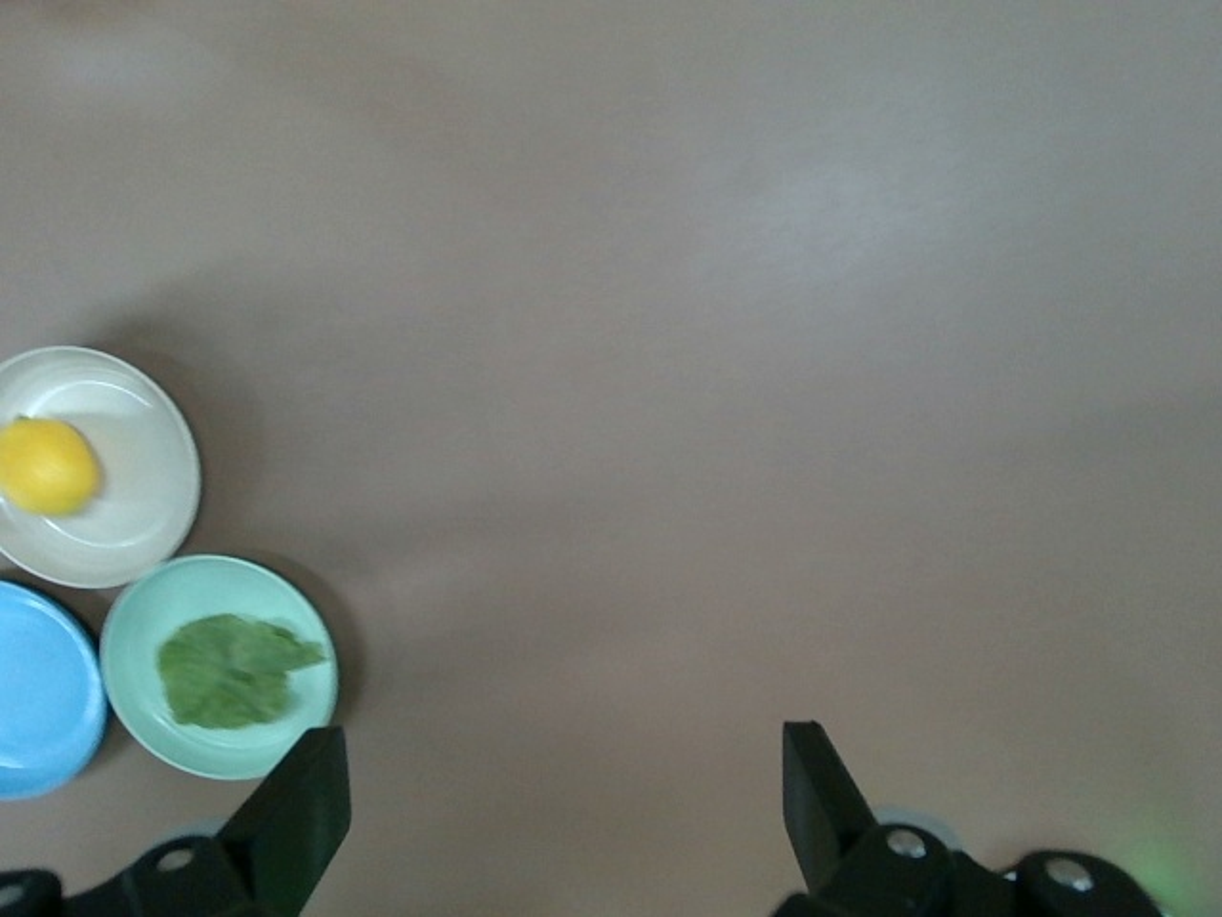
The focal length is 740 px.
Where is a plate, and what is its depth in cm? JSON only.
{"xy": [142, 514], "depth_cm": 60.6}
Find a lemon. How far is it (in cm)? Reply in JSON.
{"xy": [48, 467], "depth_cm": 57.8}
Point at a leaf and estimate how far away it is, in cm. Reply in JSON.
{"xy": [226, 663], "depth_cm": 60.4}
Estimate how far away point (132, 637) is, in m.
0.61
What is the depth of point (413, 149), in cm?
56.8
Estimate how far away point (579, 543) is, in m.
0.61
